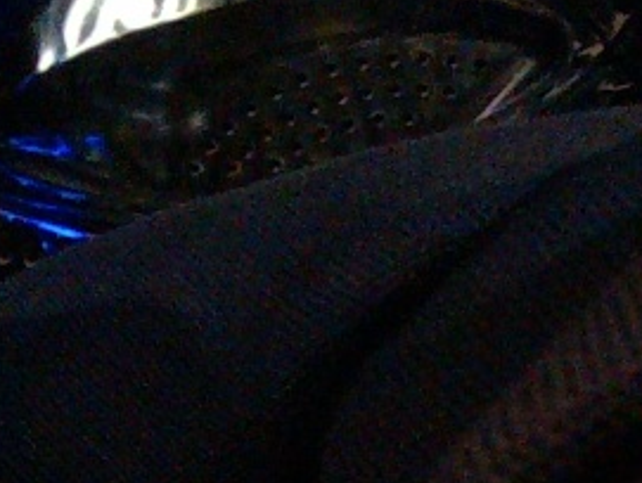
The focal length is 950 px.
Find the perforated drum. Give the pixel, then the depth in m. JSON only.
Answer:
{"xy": [304, 98], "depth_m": 0.560}

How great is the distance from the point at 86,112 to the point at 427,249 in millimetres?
492

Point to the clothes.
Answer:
[610, 455]

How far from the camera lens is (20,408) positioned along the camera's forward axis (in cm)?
7.8

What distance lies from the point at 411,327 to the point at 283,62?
1.606ft

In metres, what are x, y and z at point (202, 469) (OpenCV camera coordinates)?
(-0.010, 0.019, 0.076)

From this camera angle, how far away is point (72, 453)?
75 millimetres

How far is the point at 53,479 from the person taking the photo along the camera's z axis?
0.246 feet

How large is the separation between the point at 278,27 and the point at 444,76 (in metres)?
0.102

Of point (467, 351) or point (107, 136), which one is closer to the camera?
point (467, 351)

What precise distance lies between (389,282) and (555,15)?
513mm

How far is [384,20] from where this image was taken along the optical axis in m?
0.543

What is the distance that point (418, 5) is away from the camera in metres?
0.541

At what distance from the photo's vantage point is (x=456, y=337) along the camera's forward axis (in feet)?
0.220

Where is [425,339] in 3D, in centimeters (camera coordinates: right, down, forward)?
(0.8, 0.7, 6.9)

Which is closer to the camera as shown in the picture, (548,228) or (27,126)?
(548,228)

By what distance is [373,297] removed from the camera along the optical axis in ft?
0.239

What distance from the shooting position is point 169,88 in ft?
1.784
